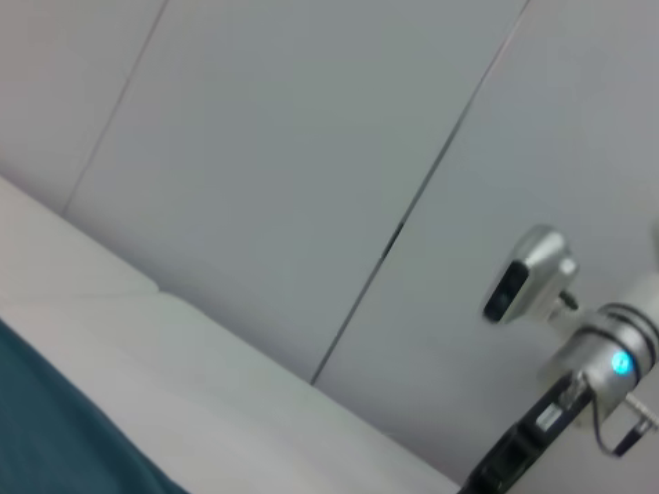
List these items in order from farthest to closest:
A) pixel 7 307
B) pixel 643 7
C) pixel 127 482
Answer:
pixel 643 7 > pixel 7 307 > pixel 127 482

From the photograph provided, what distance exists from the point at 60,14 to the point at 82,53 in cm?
5.7

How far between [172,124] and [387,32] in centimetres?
27.1

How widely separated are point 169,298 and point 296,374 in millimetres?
167

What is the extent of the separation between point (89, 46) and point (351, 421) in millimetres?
543

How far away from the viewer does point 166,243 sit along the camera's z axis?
38.82 inches

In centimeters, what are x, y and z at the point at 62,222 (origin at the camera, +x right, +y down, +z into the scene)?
(-31.9, -2.9, 99.4)

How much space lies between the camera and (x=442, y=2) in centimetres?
88.8

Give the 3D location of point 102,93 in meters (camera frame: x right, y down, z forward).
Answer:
(-0.273, -0.186, 1.004)

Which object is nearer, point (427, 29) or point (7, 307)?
point (7, 307)

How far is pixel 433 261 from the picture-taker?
0.901 meters

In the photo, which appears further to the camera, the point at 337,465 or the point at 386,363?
the point at 386,363

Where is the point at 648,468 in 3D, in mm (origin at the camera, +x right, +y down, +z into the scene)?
(312, 218, 853)

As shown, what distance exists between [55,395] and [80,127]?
0.513 m

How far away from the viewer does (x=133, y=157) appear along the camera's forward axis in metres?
0.995

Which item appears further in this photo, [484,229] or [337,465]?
[484,229]

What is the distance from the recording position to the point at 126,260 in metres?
0.999

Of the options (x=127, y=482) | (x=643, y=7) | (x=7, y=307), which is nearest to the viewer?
(x=127, y=482)

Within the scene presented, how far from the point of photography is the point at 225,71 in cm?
95.8

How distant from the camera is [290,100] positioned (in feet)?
3.076

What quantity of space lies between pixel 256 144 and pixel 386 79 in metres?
0.163

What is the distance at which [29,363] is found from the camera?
0.605 meters

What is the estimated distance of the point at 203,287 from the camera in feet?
3.198
